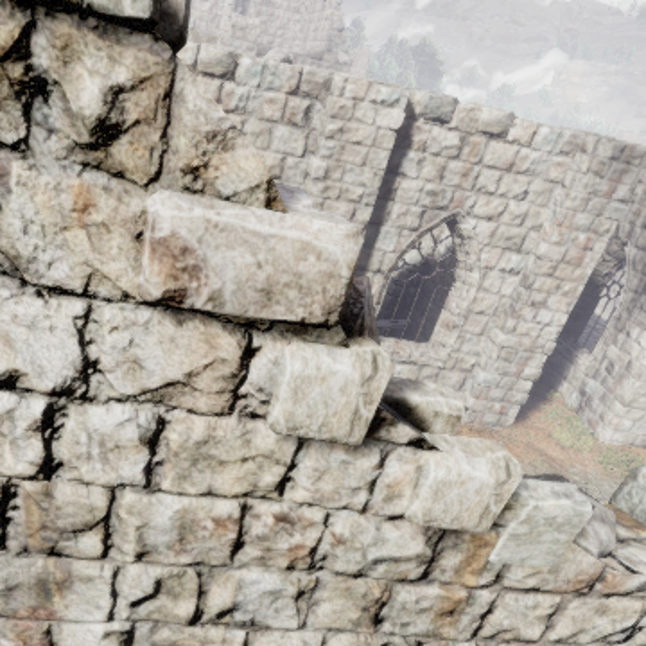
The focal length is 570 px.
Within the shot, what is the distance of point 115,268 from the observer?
190 centimetres

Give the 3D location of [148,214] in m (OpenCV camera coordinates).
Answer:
(-0.58, -0.35, 1.85)

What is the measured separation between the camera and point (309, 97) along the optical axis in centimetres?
1066

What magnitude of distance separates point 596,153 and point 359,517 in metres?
11.2

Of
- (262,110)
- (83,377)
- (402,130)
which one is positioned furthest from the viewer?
(402,130)

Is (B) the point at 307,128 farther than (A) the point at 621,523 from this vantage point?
Yes

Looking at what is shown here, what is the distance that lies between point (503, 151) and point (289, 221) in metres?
10.9

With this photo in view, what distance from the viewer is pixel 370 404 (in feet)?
7.50

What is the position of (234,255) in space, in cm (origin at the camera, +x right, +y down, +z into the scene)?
(-31, -22, 194)

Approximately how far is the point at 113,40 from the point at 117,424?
51.2 inches

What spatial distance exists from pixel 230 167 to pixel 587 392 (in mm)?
15969

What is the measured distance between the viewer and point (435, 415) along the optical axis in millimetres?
3137

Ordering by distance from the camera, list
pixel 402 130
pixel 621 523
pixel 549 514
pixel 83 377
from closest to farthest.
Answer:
pixel 83 377 → pixel 549 514 → pixel 621 523 → pixel 402 130

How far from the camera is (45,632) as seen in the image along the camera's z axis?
245cm

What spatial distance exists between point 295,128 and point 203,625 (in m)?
9.50

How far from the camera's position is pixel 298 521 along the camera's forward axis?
256cm

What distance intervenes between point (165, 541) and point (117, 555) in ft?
0.75

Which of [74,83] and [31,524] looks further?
[31,524]

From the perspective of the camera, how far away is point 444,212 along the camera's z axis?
12.2 meters

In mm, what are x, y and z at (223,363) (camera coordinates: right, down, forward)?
(-386, 158, 2147)

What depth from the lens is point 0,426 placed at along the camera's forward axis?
199 centimetres

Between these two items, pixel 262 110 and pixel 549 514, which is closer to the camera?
pixel 549 514

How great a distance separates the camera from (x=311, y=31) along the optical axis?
35123mm
